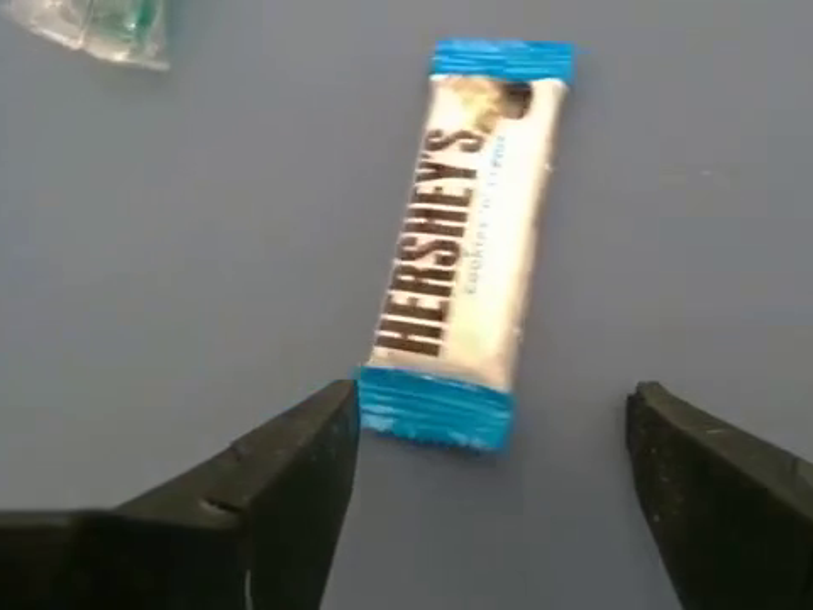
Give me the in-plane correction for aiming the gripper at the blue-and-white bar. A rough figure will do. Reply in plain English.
The move is 6mm left and 29mm up.
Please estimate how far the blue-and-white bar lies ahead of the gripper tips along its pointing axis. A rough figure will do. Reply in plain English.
Still 20mm.
